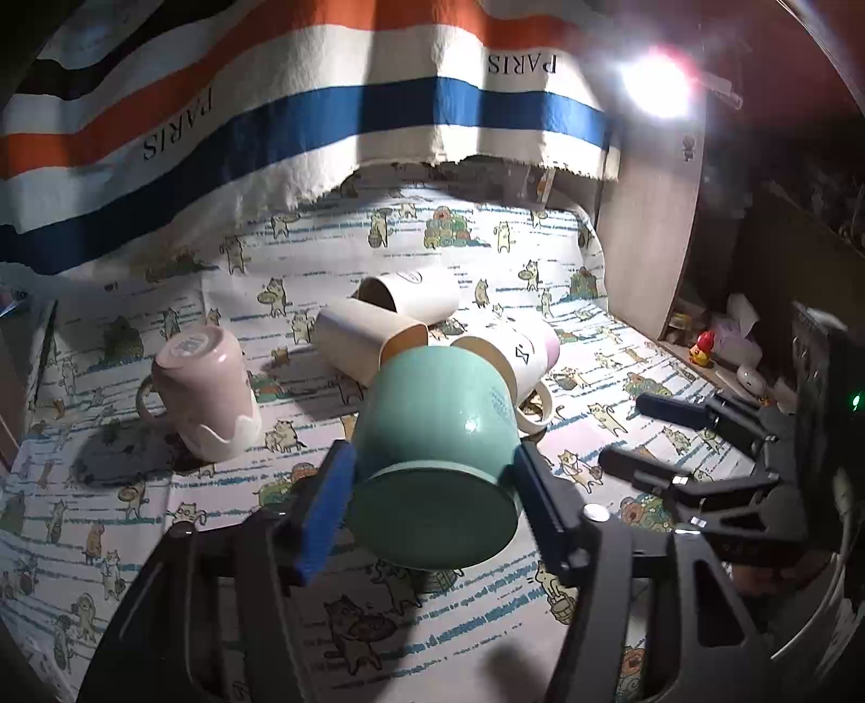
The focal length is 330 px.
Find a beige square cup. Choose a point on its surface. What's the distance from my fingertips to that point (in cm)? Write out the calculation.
Where the fingertips would meet: pixel (430, 447), depth ≈ 13.1 cm
Beige square cup: pixel (358, 335), depth ≈ 29.5 cm
Forward = object depth − fingertip depth = 29.5 − 13.1 = 16.4 cm
Right of the fingertips ≈ -6.5 cm
Down from the fingertips ≈ -5.8 cm
Straight-line distance = √(forward² + right² + down²) = √(16.4² + (-6.5)² + (-5.8)²) = 18.6 cm
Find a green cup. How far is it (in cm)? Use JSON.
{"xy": [433, 438], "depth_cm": 11.6}
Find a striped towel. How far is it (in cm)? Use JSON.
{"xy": [286, 127], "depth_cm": 22.9}
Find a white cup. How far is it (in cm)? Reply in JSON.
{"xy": [425, 293], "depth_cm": 38.4}
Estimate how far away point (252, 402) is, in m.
0.258
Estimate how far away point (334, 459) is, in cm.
10.3
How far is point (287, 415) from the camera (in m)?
0.288
